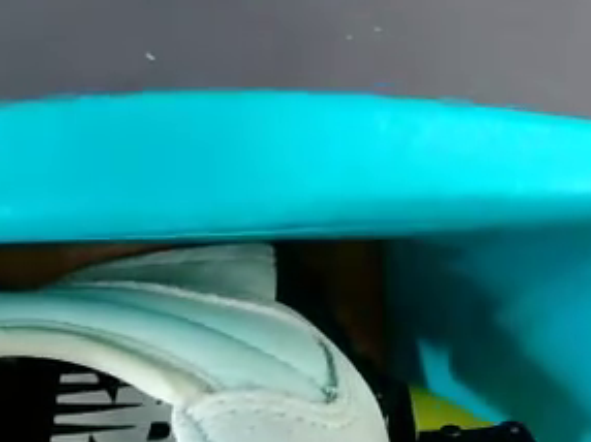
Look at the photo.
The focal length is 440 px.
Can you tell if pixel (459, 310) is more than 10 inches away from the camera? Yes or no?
No
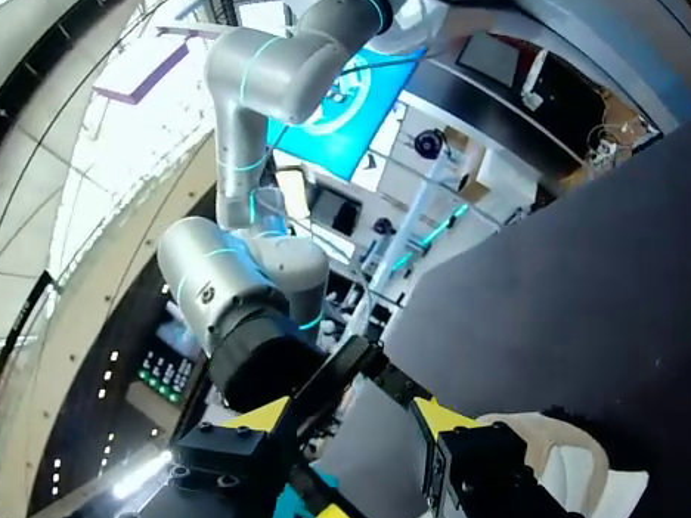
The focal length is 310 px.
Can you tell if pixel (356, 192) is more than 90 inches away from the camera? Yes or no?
Yes
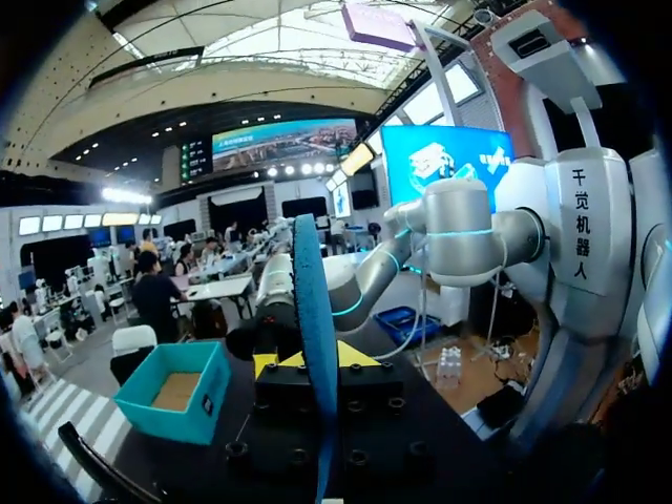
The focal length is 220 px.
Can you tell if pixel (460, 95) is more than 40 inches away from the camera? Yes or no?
Yes
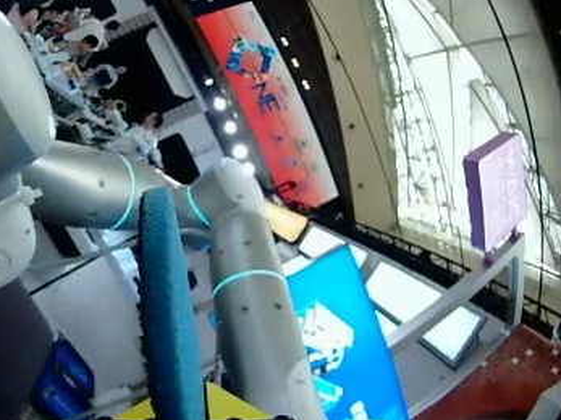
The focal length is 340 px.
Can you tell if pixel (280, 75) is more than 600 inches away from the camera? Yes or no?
No
